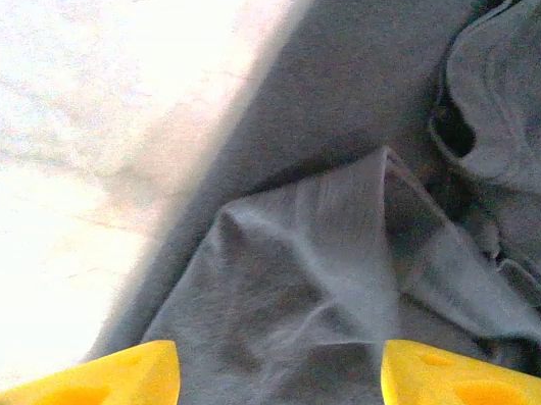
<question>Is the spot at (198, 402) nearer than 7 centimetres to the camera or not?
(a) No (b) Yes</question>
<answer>(a)</answer>
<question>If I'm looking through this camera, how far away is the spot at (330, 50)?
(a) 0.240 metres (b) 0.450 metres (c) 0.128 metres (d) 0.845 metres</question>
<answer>(c)</answer>
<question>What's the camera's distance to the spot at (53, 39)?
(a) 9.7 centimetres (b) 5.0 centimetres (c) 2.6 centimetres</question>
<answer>(a)</answer>
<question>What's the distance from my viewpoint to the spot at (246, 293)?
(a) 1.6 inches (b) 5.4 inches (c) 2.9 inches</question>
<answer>(b)</answer>
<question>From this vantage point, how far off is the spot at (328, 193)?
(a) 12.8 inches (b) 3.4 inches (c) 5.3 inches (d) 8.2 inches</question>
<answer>(c)</answer>
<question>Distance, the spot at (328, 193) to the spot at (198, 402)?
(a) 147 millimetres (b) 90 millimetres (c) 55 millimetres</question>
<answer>(b)</answer>
